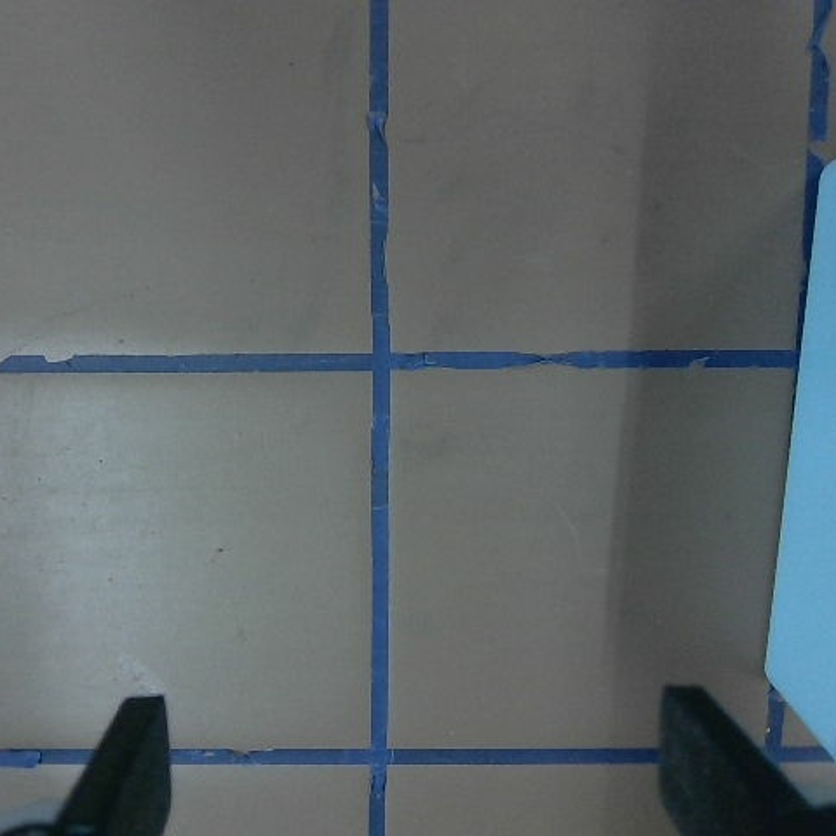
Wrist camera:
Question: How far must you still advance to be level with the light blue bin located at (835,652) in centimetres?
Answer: 23.0 centimetres

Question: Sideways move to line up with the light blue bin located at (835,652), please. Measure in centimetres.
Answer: 22.7 centimetres right

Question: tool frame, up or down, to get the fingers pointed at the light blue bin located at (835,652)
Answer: down

